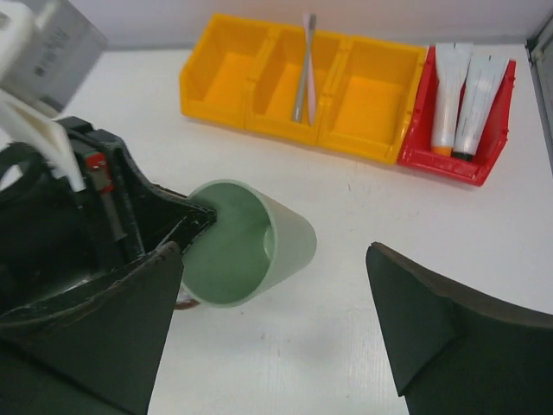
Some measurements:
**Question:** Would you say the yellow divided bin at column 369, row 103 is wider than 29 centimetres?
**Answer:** no

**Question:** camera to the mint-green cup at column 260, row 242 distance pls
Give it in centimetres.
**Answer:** 34.7 centimetres

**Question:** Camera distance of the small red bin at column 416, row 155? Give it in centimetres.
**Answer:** 47.4 centimetres

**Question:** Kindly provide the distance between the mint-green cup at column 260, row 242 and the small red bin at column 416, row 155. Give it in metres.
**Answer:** 0.272 metres

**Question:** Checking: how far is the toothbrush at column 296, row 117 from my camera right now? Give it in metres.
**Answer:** 0.549 metres

